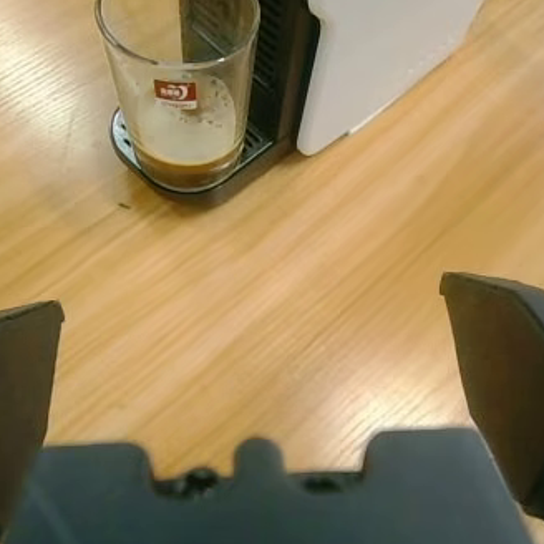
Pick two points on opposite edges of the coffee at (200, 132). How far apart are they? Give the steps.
Actual size ~ 5.5 cm
Opposite edges: (137, 146), (237, 124)
Size in the image = sqrt((237 - 137)**2 + (146 - 124)**2) = 102 px
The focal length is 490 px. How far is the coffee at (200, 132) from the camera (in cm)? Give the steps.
Depth = focal length * actual size / size in the image = 490 * 5.5 / 102 = 26.4 cm
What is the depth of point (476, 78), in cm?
37.1
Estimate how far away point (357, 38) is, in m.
0.26
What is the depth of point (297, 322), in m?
0.29
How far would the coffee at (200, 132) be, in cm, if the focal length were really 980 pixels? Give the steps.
Depth = focal length * actual size / size in the image = 980 * 5.5 / 102 = 52.8 cm
